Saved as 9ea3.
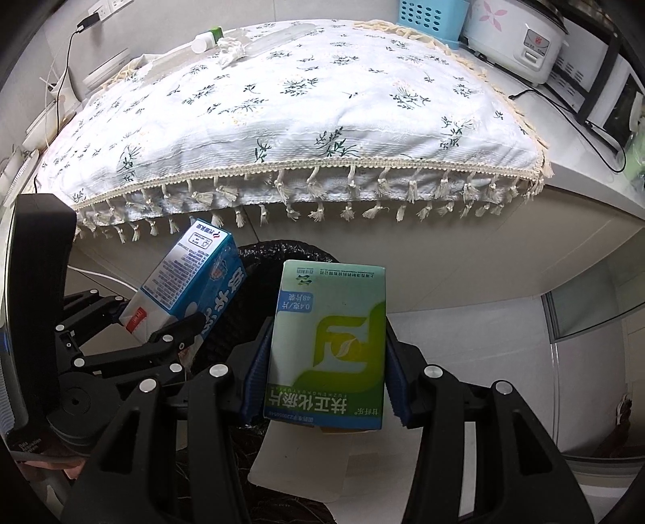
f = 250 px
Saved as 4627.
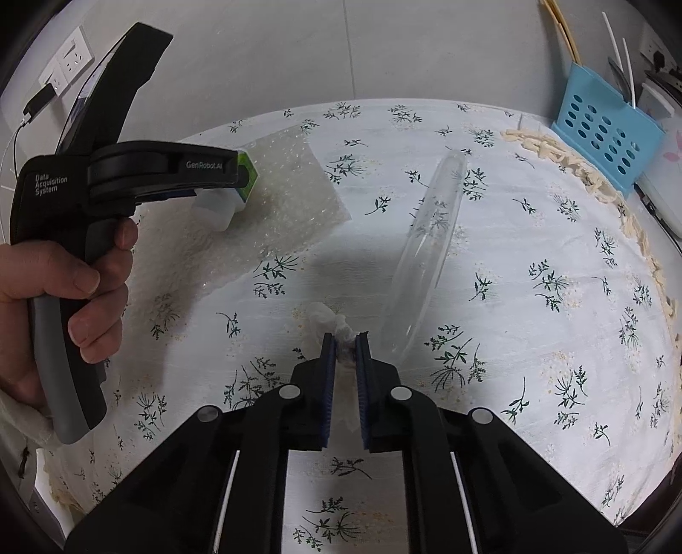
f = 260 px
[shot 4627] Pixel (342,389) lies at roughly 14 cm from the camera.
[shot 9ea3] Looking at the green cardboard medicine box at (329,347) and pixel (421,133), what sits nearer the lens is the green cardboard medicine box at (329,347).
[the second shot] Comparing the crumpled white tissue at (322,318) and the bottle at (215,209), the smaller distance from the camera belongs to the crumpled white tissue.
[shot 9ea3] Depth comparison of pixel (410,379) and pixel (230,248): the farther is pixel (230,248).
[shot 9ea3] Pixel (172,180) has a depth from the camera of 19 cm.
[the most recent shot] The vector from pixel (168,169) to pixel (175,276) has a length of 14 cm.
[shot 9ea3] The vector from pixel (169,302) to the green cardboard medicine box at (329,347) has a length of 12 cm.
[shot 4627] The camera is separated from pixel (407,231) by 19 cm.
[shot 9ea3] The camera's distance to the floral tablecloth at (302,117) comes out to 17 cm.
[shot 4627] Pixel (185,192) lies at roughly 18 cm from the camera.
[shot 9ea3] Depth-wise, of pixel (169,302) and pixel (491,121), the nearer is pixel (169,302).
